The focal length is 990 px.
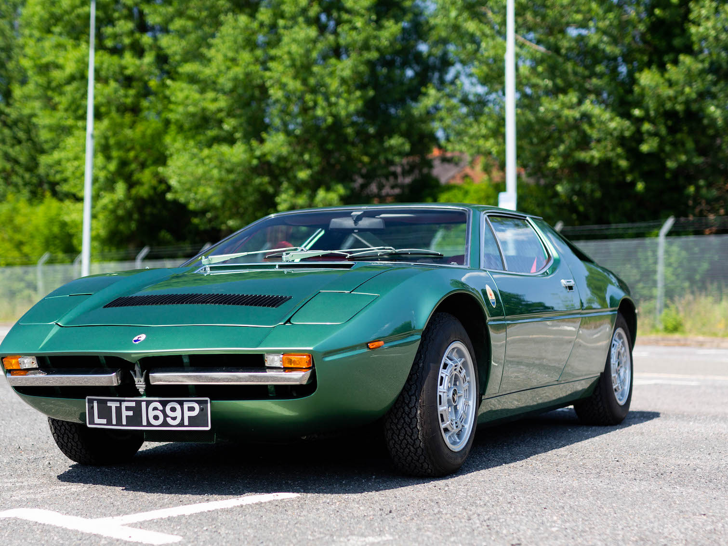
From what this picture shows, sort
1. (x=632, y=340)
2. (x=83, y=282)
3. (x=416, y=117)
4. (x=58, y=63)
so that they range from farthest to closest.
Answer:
1. (x=58, y=63)
2. (x=416, y=117)
3. (x=632, y=340)
4. (x=83, y=282)

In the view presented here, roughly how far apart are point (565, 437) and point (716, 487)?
158 centimetres

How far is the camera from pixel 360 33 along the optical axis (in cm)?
2461

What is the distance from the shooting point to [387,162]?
27.1m

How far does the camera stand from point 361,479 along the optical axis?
173 inches

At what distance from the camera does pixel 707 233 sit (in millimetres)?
20411

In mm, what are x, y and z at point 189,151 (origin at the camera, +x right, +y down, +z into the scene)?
(-4833, -3356, 27208)

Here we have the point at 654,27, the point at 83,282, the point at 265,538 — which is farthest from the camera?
the point at 654,27

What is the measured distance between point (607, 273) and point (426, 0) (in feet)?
69.1

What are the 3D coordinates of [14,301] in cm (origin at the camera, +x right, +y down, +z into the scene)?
(-1098, 91, 3069)

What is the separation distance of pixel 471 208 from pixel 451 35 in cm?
1765

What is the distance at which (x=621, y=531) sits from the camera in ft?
11.4

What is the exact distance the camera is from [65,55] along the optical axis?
31.6m

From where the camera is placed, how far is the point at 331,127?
1015 inches

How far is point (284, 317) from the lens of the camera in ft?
13.1

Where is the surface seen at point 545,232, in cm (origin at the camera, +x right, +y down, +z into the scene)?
(112, -25, 616)

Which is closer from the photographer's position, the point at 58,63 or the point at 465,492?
the point at 465,492

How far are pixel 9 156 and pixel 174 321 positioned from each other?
123 ft

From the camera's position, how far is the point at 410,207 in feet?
17.7

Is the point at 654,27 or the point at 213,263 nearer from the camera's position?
the point at 213,263

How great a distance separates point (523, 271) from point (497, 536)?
2362 millimetres

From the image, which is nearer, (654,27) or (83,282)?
(83,282)

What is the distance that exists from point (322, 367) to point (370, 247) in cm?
138
